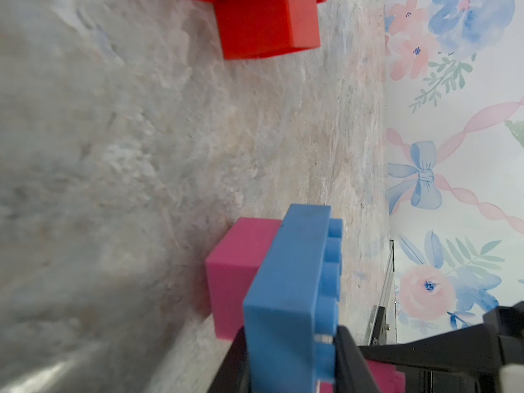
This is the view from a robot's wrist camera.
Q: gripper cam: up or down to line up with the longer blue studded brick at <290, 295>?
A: up
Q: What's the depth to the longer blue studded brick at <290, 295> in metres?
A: 0.074 m
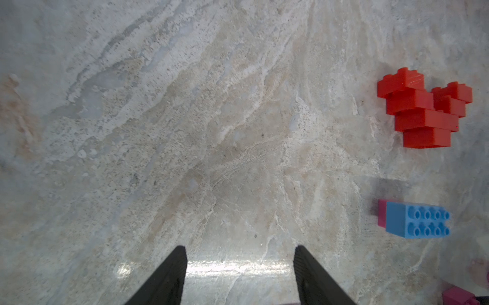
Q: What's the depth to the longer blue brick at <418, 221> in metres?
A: 0.177 m
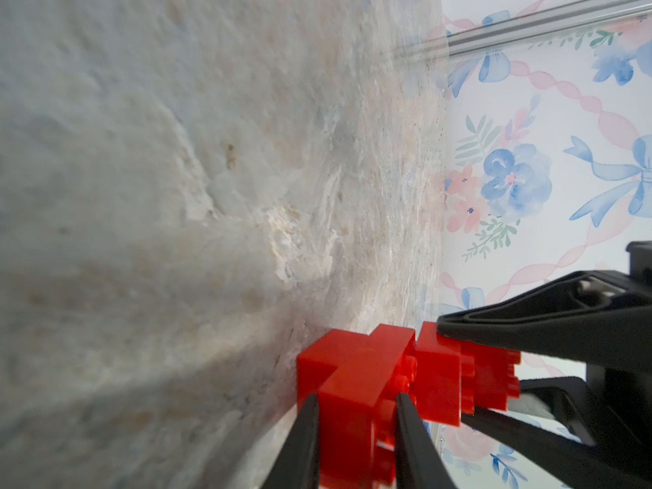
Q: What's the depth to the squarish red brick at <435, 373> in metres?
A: 0.116 m
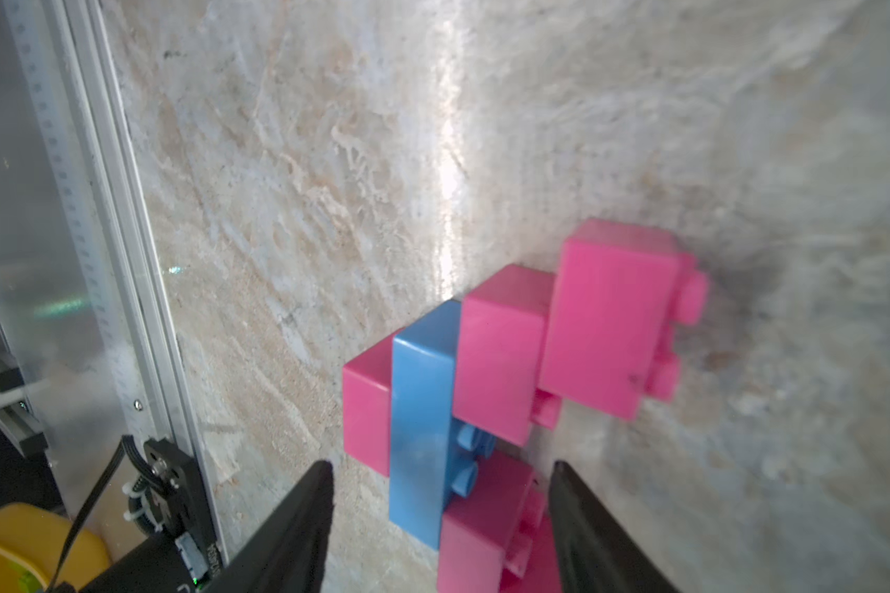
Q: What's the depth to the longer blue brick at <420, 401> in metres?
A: 0.093 m
